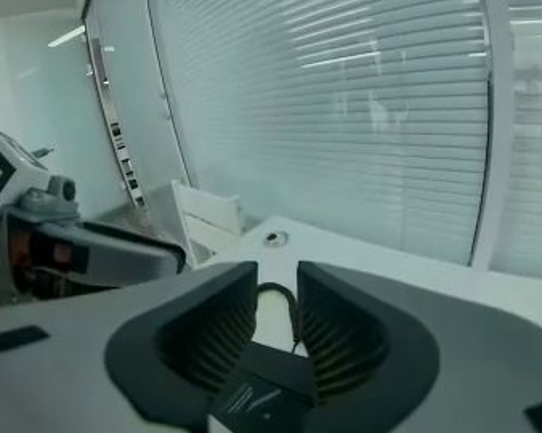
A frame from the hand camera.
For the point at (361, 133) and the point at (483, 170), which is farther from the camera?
The point at (361, 133)
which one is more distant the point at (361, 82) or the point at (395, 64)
The point at (361, 82)
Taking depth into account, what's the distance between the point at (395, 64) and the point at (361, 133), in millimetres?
About 155 mm
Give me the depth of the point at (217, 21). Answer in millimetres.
About 540 mm
